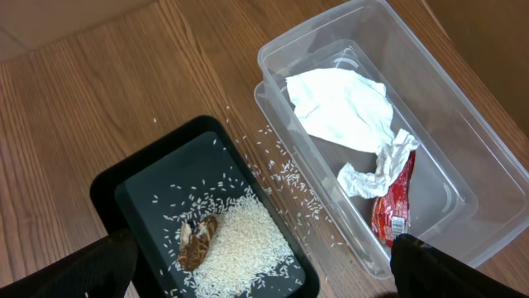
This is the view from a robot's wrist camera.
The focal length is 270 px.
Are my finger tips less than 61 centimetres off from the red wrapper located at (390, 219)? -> yes
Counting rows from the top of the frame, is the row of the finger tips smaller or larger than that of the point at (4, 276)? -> smaller
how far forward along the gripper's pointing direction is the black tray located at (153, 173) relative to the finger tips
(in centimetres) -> 25.5 centimetres
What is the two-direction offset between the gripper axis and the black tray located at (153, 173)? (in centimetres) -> left 15.9 centimetres; down 12.4 centimetres
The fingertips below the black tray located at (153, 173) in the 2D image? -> yes
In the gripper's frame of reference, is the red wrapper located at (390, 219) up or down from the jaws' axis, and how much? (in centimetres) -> down 16.9 centimetres
